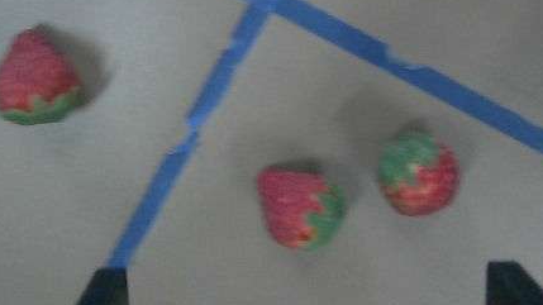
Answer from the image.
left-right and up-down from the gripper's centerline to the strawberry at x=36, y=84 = Left: 0.094 meters, up: 0.046 meters
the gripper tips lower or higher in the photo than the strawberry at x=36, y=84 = Lower
